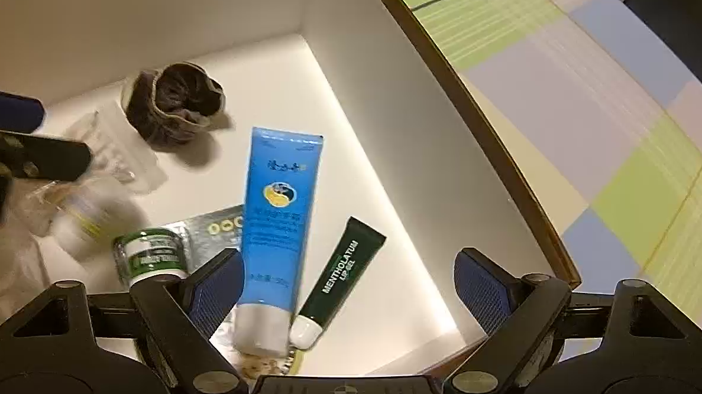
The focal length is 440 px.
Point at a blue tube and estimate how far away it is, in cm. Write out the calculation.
Position in the image: (285, 160)
Endpoints: (242, 239), (303, 247)
Size in pixels = sqrt((303 - 242)^2 + (247 - 239)^2) = 62 px
Real size: about 3.3 cm
Distance = focal length * real size / size in pixels = 440 * 3.3 / 62 = 23.4 cm
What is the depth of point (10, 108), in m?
0.15
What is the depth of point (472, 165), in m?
0.17
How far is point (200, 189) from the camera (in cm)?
25.0
